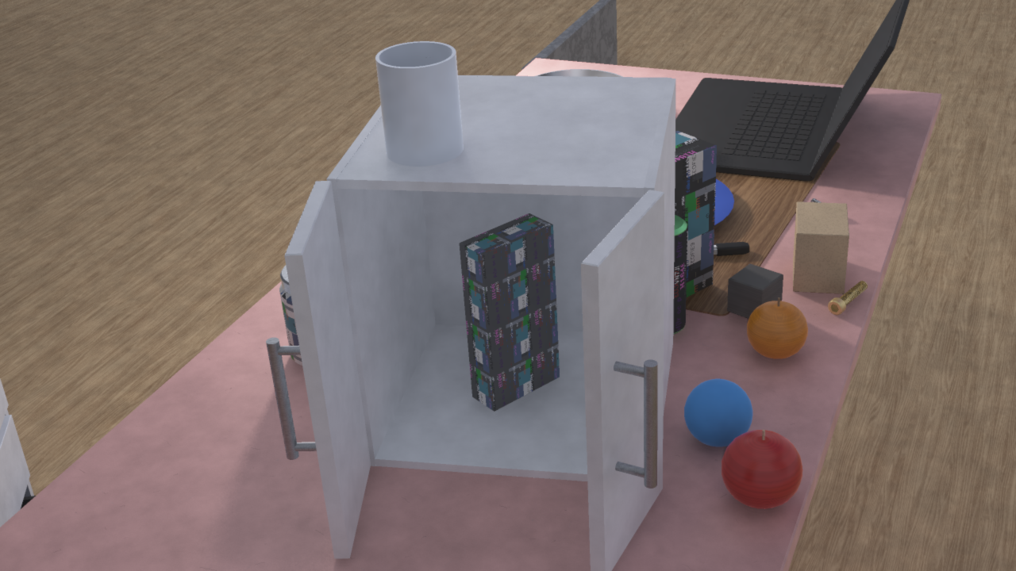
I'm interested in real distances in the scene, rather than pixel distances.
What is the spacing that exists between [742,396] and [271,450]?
1.560ft

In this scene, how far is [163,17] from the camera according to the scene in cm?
541.3

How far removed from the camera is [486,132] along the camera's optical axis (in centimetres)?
115.2

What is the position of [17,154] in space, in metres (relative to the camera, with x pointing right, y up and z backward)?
(-1.635, 0.438, -4.143)

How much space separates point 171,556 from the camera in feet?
3.716

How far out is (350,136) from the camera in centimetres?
411.7

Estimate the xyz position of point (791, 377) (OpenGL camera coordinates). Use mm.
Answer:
(303, -99, -1325)

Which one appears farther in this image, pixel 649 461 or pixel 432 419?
pixel 432 419

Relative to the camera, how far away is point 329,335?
3.444 feet

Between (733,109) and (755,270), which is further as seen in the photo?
(733,109)

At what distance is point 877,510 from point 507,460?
53.56 inches

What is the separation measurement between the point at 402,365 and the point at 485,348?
4.25 inches

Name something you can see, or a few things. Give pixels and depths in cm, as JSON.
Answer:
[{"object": "cube", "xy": [752, 289], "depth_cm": 140.5}, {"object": "mug", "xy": [420, 103], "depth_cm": 106.3}]

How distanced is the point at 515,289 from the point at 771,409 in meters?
0.294

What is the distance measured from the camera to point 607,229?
1.342 metres

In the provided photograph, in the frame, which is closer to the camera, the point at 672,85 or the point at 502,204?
the point at 672,85

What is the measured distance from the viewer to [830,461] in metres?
2.486

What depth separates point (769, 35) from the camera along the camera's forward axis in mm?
4759
